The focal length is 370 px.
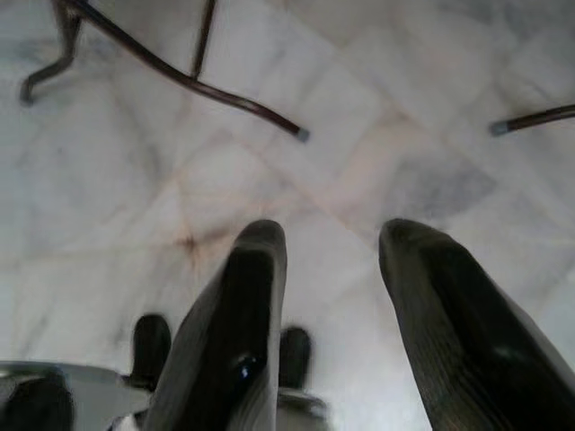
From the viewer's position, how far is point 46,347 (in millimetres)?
682

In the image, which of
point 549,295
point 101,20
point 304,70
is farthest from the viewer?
point 304,70

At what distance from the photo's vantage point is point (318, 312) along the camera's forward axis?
0.658 m

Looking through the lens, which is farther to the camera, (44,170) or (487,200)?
(44,170)

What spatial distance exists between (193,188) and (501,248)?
59.9cm

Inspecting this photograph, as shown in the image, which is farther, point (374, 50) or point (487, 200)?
point (374, 50)

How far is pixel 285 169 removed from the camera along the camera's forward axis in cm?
72.4

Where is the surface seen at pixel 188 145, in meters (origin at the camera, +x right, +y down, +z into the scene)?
(-0.209, -0.140, 0.758)

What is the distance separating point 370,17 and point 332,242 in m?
0.564

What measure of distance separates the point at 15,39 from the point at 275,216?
803 millimetres

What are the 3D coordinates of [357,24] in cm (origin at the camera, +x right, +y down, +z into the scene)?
(16.5, -44.4, 85.4)

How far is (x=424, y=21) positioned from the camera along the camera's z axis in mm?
868

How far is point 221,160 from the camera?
29.09 inches

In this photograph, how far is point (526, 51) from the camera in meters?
0.857

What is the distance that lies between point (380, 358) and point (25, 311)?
0.683 metres

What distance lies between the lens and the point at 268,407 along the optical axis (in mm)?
65

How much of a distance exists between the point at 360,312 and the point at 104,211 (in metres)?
0.551

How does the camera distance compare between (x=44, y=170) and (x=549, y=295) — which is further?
(x=44, y=170)

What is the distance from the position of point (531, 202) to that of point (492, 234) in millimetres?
103

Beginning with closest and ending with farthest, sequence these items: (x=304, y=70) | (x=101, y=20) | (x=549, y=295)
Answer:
(x=101, y=20), (x=549, y=295), (x=304, y=70)

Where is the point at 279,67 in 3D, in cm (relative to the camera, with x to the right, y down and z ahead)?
(-1.8, -32.1, 80.5)

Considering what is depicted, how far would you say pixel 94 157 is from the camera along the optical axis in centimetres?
79.9

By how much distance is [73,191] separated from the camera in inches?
30.73
